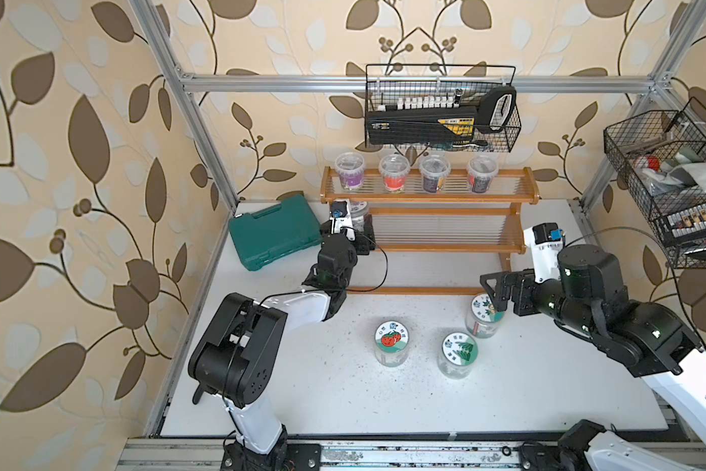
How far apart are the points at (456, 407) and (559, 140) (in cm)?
79.0
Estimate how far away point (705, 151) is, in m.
0.762
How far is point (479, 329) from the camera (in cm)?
89.9
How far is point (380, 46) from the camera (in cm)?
88.1
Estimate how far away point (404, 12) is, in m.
0.822
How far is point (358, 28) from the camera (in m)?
0.850
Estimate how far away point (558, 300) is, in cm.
54.8
